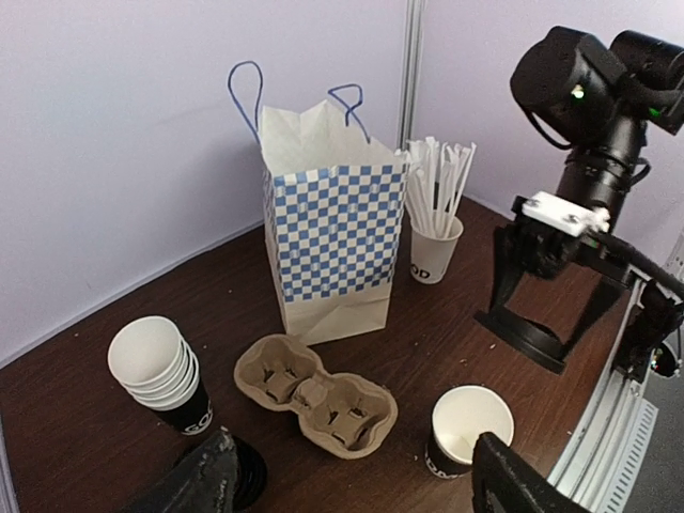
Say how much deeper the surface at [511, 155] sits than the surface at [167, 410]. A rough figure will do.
449 millimeters.

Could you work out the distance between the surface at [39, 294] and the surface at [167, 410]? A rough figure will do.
401 millimeters.

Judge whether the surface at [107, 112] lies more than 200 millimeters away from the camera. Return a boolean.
True

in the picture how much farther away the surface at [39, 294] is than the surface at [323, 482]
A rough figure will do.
104 millimeters.

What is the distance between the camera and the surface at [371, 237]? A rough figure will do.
432 millimeters.

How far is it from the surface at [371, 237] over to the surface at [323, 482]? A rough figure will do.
303 millimeters.

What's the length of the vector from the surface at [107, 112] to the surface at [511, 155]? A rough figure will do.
855 millimeters.

